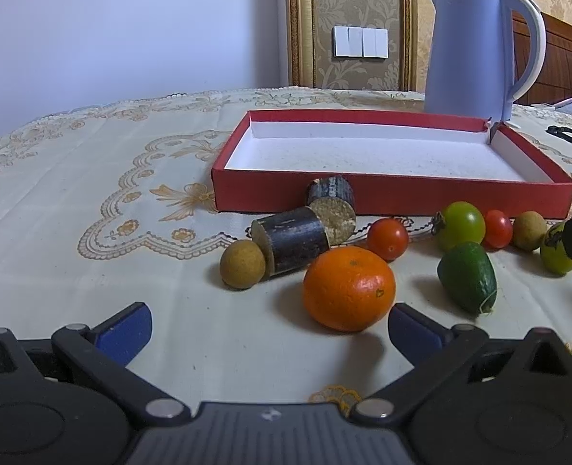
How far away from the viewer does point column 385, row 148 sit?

Maybe 15.1 in.

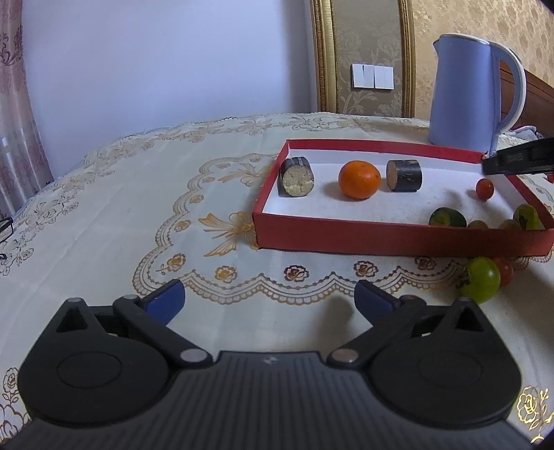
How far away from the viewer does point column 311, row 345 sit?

Maybe 5.3 in.

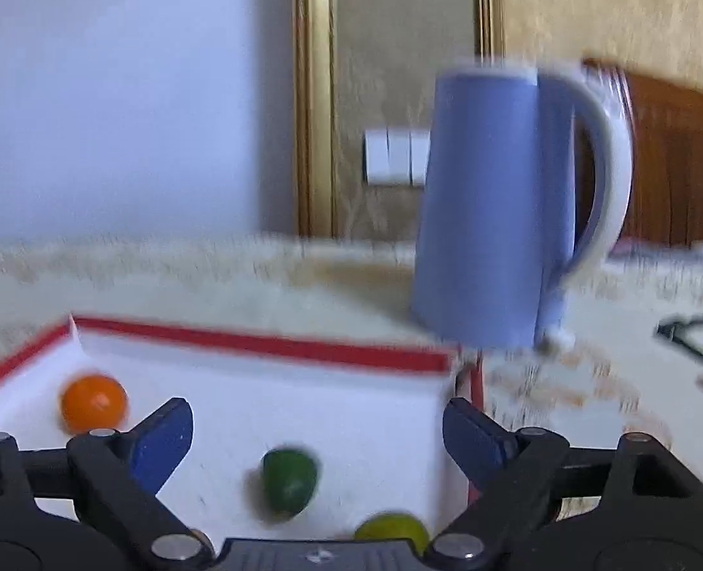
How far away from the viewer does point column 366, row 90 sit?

Maybe 33.6 in.

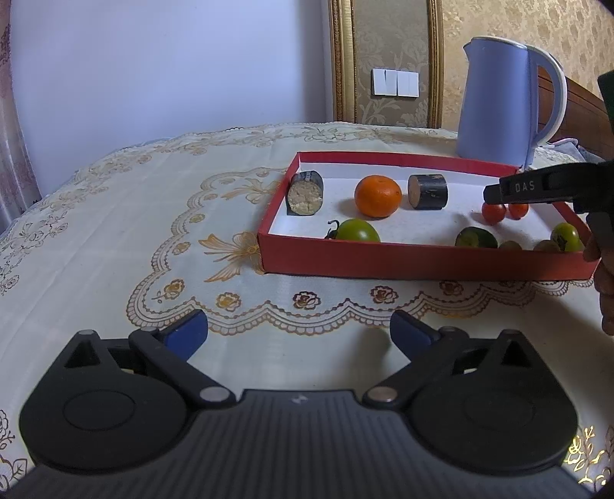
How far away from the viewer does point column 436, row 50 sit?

Maybe 29.0 in.

